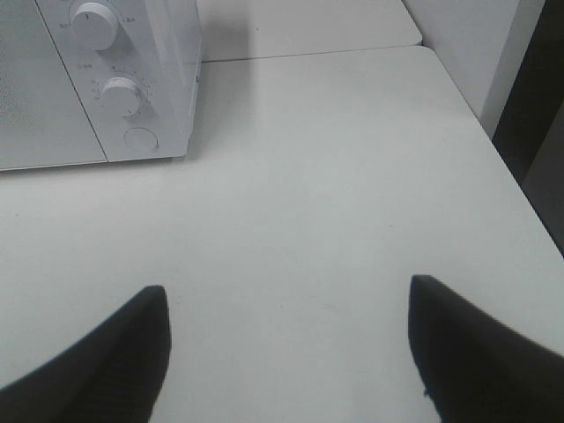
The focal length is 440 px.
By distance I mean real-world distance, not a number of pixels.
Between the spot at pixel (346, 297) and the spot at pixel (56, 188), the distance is 0.341 m.
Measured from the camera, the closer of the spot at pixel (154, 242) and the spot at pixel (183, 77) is the spot at pixel (154, 242).
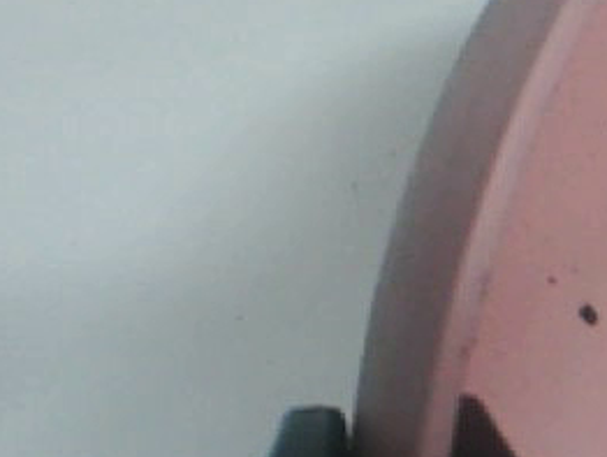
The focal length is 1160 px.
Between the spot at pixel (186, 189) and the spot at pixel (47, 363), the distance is 0.050 m.
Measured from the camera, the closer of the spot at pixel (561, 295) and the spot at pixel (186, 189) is the spot at pixel (561, 295).
